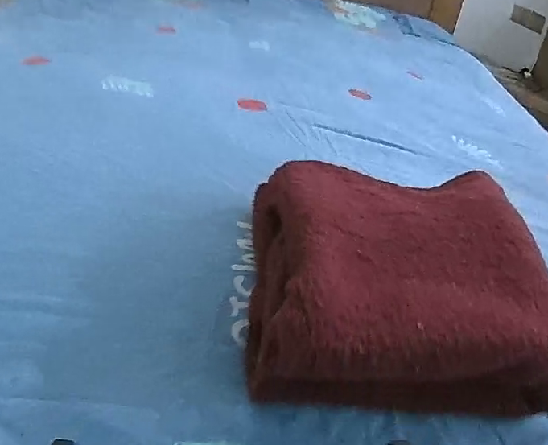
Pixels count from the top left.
<question>Tell me how far into the scene the spot at pixel column 478, row 133 sits, measured from the camera. Use cm. Digits only.</question>
<answer>73.9</answer>
<question>Which object lies further away from the lens, the spot at pixel column 47, row 5 or the spot at pixel column 112, row 243?</question>
<answer>spot at pixel column 47, row 5</answer>
<question>Along the viewing direction, how far away is the spot at pixel column 518, row 385? Use cm. Digits only.</question>
<answer>25.4</answer>
